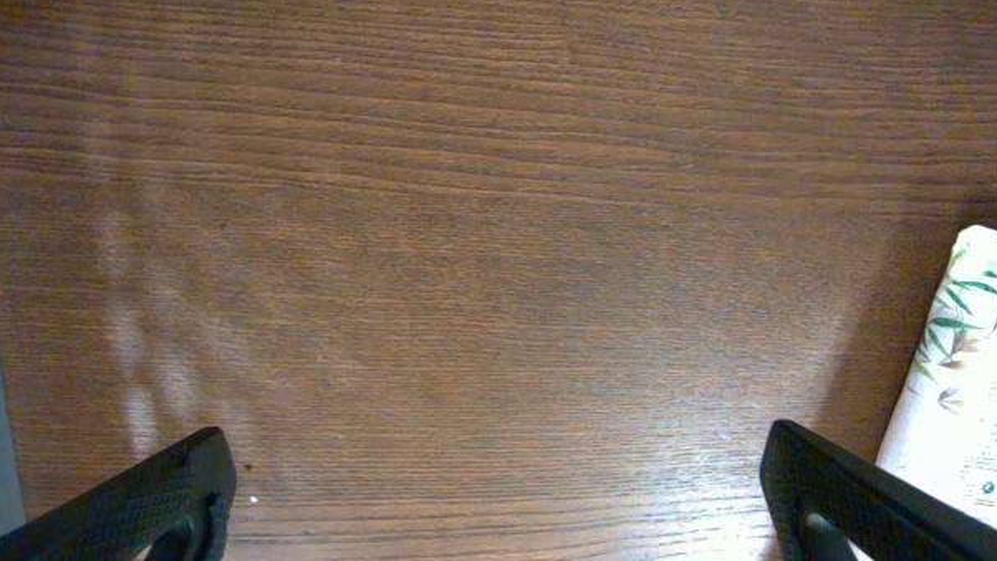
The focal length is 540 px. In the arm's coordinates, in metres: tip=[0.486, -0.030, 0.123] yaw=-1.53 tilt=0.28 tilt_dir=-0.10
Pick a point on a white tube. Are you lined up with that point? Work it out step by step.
White tube: pixel (954, 447)
Spot straight below the gripper: (487, 289)
Offset right in the picture ≈ 0.199 m
Offset up in the picture ≈ -0.065 m
Picture right, in the arm's axes = (cos(yaw), sin(yaw)) = (cos(-1.53), sin(-1.53)) = (0.041, -0.999)
Picture up, in the arm's axes = (-sin(yaw), cos(yaw)) = (0.999, 0.041)
Move = offset right × picture right + offset up × picture up = 0.199 × (0.041, -0.999) + (-0.065) × (0.999, 0.041) = (-0.057, -0.201) m
Target = tip + move = (0.486, -0.030) + (-0.057, -0.201) = (0.429, -0.231) m
Length of the move = √((-0.057)² + (-0.201)²) = 0.209 m
Lined up (within 0.02 m)? 0.209 ≥ 0.02, so no
